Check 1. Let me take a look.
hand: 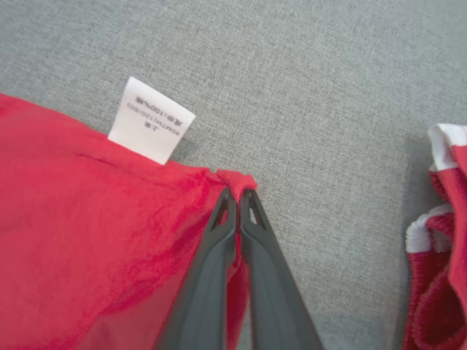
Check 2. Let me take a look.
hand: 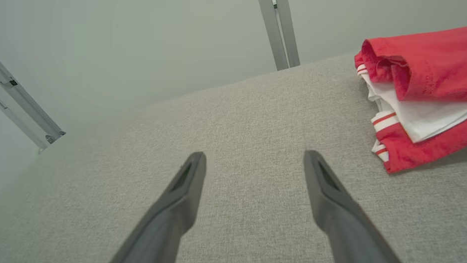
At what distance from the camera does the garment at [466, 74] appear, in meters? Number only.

0.184

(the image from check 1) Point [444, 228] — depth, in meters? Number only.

0.114

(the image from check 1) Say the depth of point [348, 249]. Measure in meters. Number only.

0.128

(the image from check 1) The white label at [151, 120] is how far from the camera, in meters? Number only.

0.091

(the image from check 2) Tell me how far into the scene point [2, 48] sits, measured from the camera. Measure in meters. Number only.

0.891

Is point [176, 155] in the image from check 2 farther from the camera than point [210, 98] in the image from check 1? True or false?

true

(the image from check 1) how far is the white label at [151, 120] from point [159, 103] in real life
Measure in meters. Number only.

0.009

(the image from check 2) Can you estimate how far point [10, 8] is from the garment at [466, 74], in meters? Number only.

1.145

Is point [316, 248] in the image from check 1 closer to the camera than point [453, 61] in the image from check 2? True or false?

true

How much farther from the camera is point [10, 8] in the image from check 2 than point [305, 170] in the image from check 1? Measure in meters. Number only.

0.668

